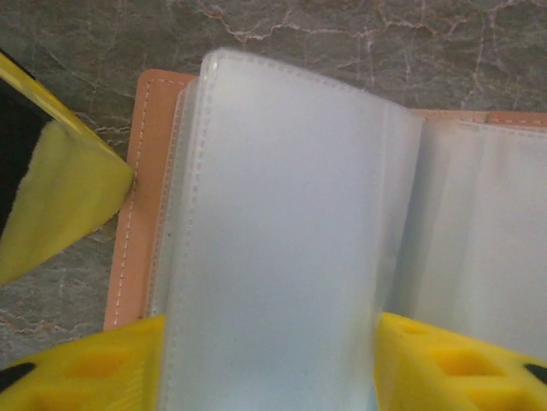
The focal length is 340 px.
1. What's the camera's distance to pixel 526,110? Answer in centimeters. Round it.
10
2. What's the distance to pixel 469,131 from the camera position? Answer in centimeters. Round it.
10
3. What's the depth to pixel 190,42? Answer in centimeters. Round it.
10
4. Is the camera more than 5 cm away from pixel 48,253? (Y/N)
Y.
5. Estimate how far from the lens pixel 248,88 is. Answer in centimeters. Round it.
8
